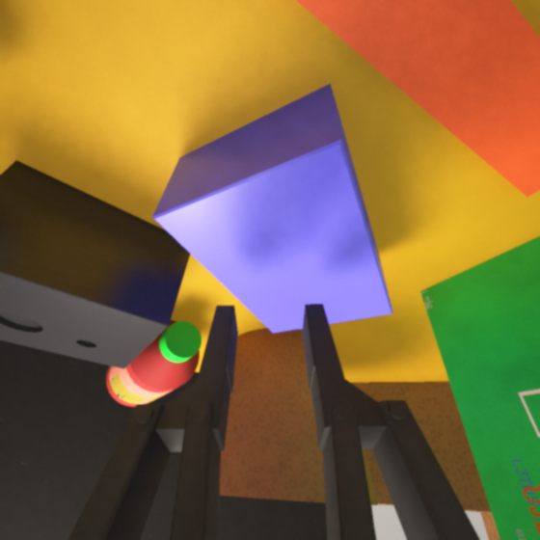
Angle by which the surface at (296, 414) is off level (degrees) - 81°
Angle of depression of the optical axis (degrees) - 38°
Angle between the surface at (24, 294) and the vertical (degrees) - 90°
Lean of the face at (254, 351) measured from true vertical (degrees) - 11°
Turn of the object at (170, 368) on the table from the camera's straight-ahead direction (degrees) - 34°
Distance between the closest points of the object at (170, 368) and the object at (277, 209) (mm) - 79 millimetres
